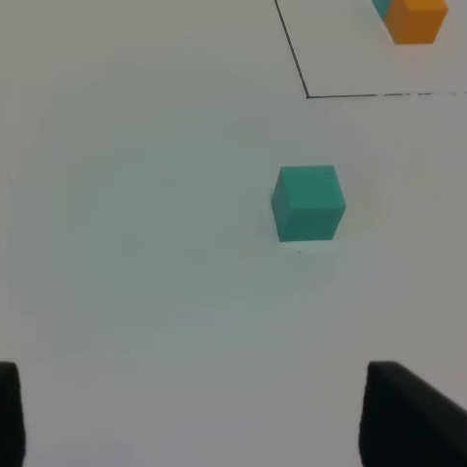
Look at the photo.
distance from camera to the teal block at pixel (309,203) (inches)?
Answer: 16.1
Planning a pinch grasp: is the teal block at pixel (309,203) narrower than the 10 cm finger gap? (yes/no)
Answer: Yes.
